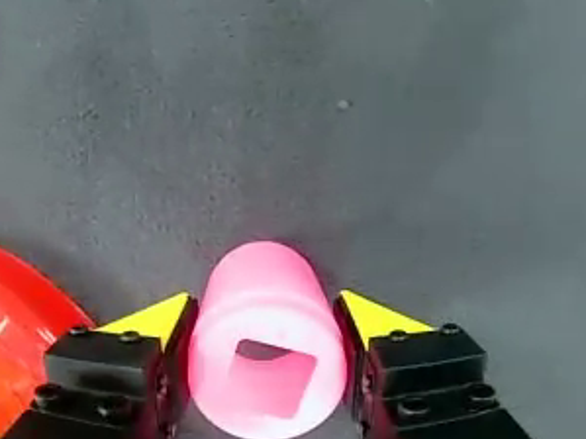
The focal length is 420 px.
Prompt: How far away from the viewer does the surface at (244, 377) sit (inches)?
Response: ~3.9 inches

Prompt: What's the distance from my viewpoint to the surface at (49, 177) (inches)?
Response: ~5.2 inches

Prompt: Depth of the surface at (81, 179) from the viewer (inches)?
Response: ~5.2 inches

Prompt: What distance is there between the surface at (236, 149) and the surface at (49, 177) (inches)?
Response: ~2.8 inches

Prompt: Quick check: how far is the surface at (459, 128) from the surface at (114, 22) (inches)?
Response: ~5.1 inches

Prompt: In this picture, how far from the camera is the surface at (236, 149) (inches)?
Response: ~5.3 inches

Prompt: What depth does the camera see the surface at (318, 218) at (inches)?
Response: ~5.4 inches

